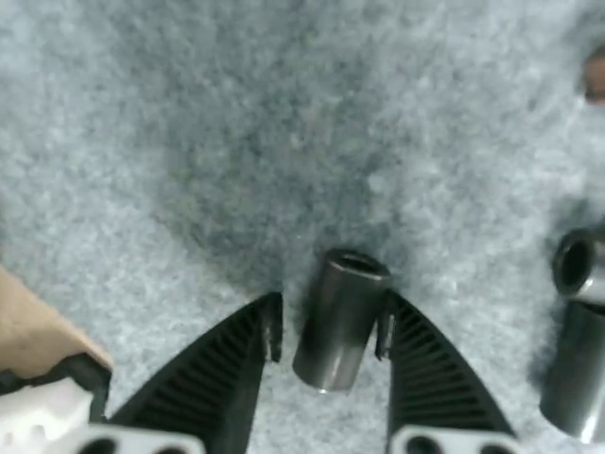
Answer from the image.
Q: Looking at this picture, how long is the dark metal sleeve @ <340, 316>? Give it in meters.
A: approx. 0.037 m
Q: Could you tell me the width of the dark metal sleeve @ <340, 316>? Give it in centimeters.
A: approx. 1.8 cm
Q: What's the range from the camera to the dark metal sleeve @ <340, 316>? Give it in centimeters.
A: approx. 10.8 cm
